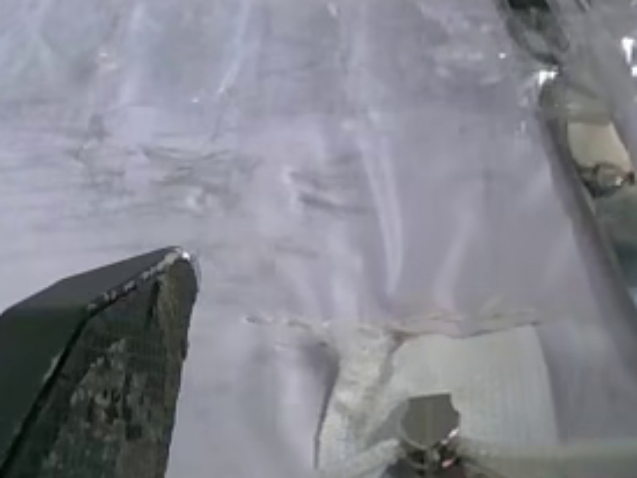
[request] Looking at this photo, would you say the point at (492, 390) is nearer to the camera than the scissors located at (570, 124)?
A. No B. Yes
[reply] B.
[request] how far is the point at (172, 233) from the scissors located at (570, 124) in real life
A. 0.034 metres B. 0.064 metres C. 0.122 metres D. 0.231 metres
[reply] B.
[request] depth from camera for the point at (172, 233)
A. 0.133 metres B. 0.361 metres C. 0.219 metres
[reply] A.
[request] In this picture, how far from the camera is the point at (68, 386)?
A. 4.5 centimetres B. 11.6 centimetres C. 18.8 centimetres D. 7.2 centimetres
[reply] D.
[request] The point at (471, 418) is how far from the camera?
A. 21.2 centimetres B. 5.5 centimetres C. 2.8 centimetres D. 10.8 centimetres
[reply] D.
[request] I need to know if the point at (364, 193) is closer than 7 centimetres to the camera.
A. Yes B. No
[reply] B.
